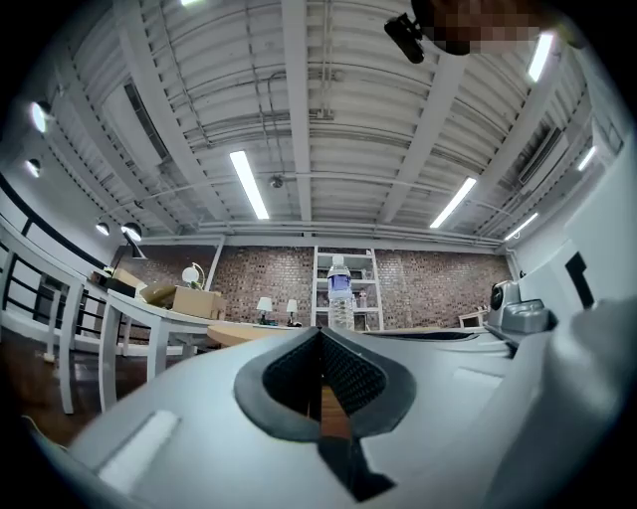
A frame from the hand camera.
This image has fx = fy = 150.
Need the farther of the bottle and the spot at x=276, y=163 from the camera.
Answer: spot at x=276, y=163
